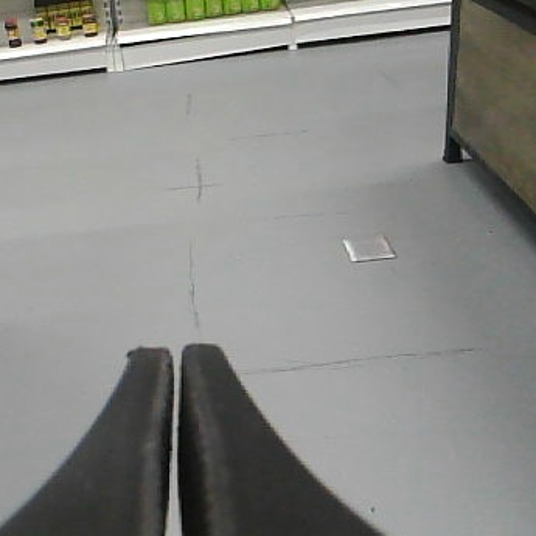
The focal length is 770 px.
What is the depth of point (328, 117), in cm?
294.5
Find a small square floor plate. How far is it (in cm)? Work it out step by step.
Location: (372, 247)
Edge pixels: (347, 251), (391, 246)
Size in the image = √((391 − 347)² + (251 − 246)²) = 44 px
Physical size ≈ 11.3 cm
Distance = focal length × physical size / size in the image = 770 × 11.3 / 44 = 197.8 cm
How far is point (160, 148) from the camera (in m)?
2.884
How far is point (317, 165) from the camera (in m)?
2.554
